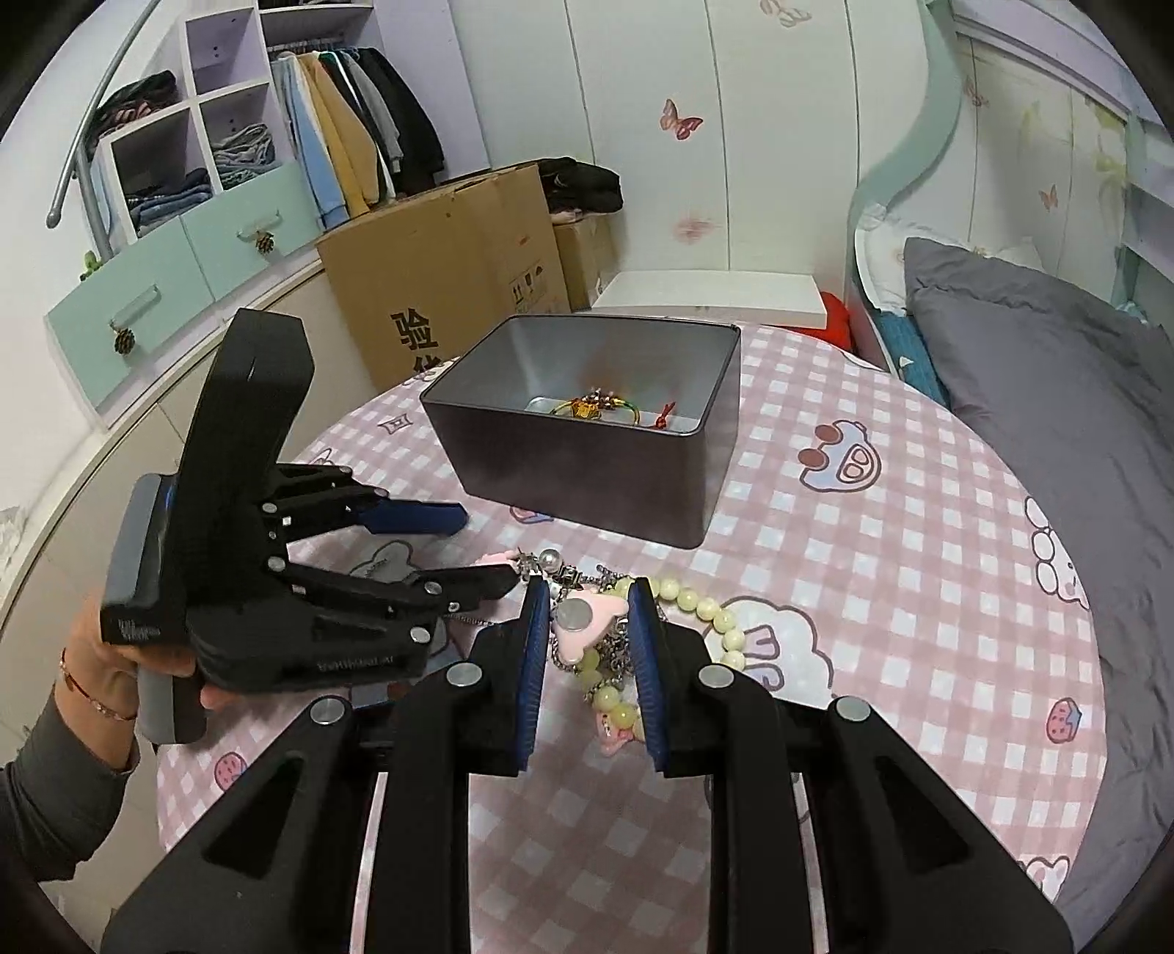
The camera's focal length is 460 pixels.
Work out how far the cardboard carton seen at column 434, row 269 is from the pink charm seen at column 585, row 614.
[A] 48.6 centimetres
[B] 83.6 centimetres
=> B
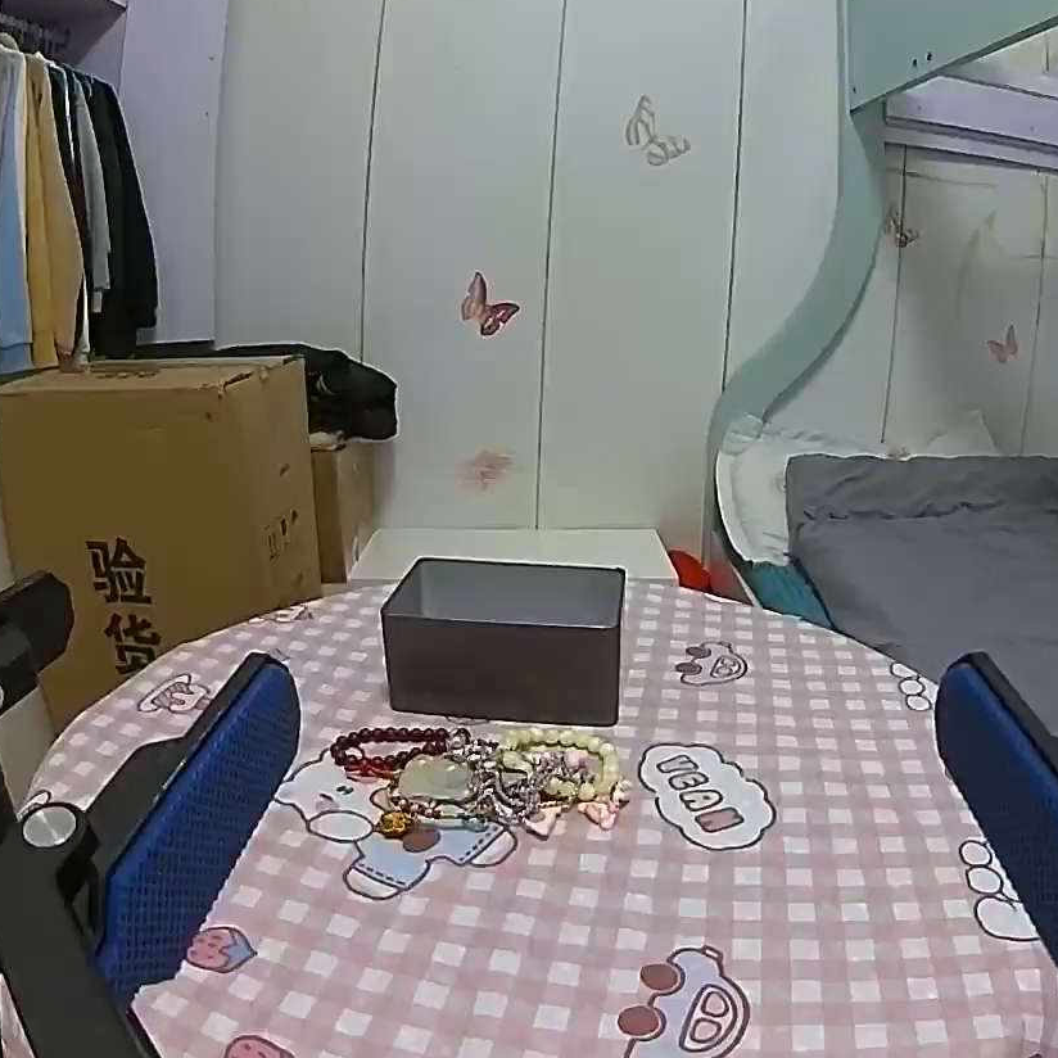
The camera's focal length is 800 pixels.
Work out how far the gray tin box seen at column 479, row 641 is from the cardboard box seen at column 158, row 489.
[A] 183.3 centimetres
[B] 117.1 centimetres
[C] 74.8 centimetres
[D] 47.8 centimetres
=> C
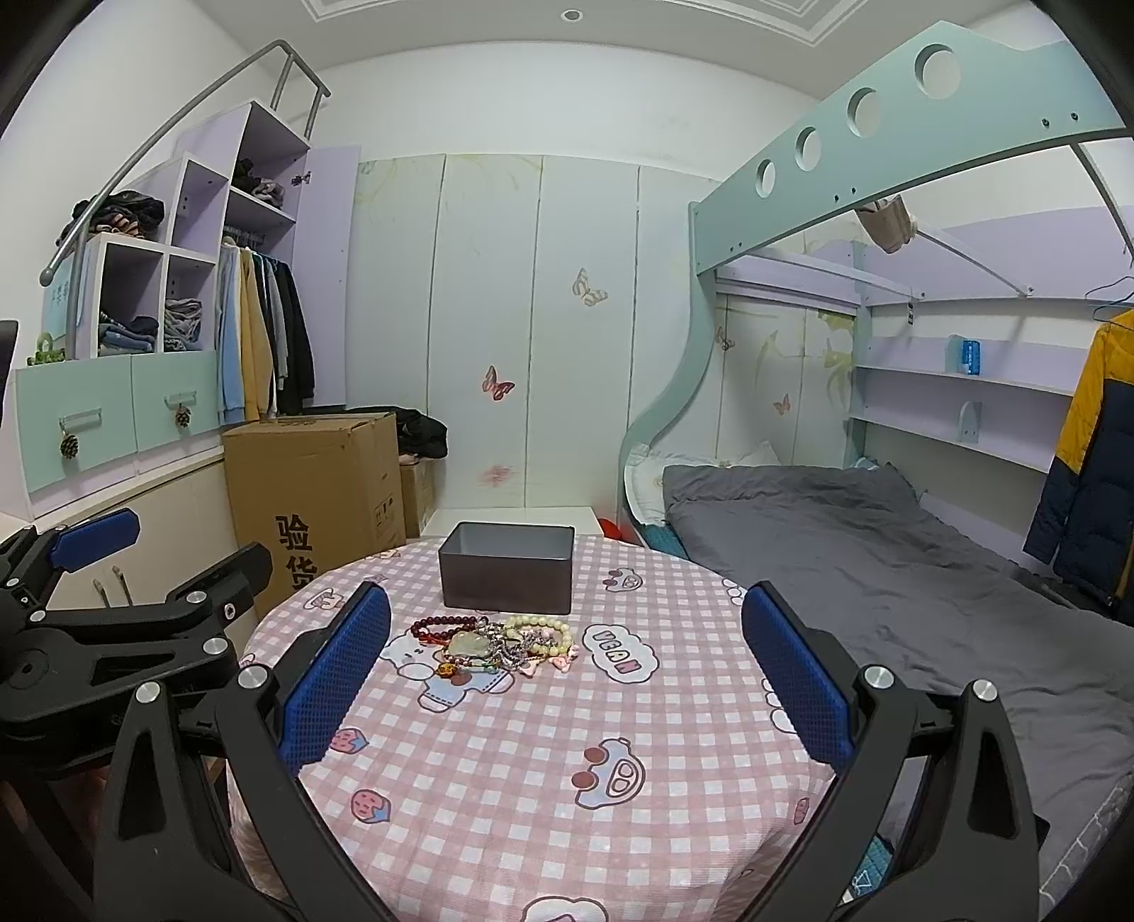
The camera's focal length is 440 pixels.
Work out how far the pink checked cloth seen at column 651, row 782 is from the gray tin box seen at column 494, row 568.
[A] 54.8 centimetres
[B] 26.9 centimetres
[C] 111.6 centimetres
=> B
